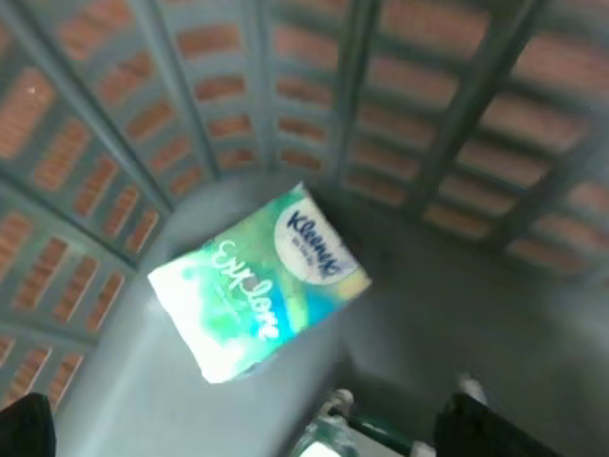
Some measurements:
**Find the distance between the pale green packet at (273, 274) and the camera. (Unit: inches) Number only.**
7.6

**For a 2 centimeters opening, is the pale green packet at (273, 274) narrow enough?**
no

